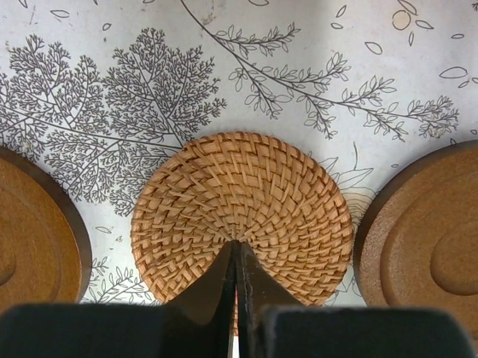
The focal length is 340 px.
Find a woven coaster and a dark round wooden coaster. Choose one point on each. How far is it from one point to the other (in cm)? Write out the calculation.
Woven coaster: pixel (241, 187), depth ≈ 15.2 cm
Dark round wooden coaster: pixel (432, 240), depth ≈ 15.4 cm
Gap across the image ≈ 9.2 cm
Depth gap = 15.4 - 15.2 = 0.2 cm
Straight-line distance = √(gap across the image² + depth gap²) = √(9.2² + 0.2²) = 9.2 cm
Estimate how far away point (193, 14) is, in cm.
13.6
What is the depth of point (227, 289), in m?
0.091
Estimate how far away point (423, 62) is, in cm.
13.9
